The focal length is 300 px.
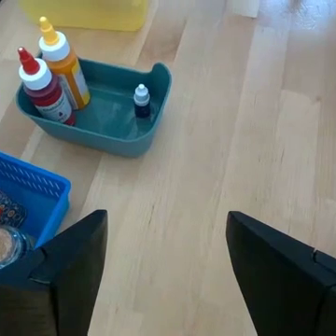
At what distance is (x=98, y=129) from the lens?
358 millimetres

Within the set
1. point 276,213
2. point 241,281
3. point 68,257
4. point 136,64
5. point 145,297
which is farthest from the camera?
point 136,64

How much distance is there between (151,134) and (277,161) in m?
0.15

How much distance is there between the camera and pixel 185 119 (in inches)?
14.59

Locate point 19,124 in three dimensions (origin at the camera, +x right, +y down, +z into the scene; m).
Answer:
(-0.185, -0.054, 0.360)

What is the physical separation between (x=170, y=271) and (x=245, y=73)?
26.4 centimetres

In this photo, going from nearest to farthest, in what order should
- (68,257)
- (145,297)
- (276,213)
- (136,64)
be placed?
1. (68,257)
2. (145,297)
3. (276,213)
4. (136,64)

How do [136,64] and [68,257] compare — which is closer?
[68,257]

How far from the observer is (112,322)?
280 millimetres

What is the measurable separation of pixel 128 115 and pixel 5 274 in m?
0.32

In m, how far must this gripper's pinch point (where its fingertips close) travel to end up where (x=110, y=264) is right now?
0.21

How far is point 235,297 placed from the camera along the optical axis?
0.29m

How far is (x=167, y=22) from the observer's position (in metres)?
0.43

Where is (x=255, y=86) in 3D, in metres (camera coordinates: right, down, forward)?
(0.110, -0.103, 0.393)

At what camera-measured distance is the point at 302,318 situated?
68mm

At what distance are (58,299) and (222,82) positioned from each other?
14.65 inches

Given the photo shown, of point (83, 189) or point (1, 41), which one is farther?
point (1, 41)

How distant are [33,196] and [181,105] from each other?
207 mm

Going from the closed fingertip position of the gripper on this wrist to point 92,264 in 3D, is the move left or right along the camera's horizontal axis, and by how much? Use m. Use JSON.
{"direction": "left", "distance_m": 0.020}

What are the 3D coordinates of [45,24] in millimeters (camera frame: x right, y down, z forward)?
(-113, -133, 269)

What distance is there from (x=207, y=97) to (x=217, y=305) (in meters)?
0.24

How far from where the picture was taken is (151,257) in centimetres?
30.5

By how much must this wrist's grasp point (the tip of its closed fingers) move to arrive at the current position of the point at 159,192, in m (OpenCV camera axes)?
(-0.009, 0.006, 0.223)

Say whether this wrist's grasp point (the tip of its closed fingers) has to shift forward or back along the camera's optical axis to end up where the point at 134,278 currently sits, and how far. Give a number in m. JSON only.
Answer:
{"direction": "forward", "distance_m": 0.187}

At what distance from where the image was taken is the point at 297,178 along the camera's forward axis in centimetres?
34.5

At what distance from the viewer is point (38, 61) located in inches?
10.68

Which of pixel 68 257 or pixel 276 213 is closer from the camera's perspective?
pixel 68 257
